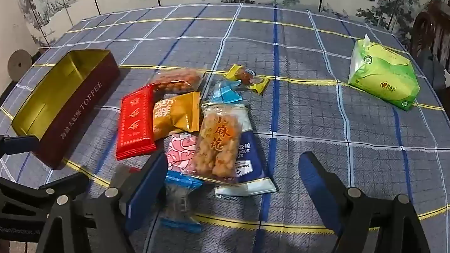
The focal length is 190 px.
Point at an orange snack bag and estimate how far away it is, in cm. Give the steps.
Position in the image: (179, 112)
Edges: (152, 120), (199, 110)
Size in the image = sqrt((199 - 152)**2 + (120 - 110)**2) = 48 px
Real size ~ 6.1 cm
Depth = focal length * real size / size in the image = 190 * 6.1 / 48 = 24.1 cm
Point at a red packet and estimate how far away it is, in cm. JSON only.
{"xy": [135, 137], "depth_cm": 21.4}
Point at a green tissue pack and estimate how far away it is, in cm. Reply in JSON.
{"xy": [379, 71], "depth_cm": 24.3}
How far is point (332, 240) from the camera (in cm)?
13.5
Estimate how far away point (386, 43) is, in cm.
40.8
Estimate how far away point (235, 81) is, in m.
0.271
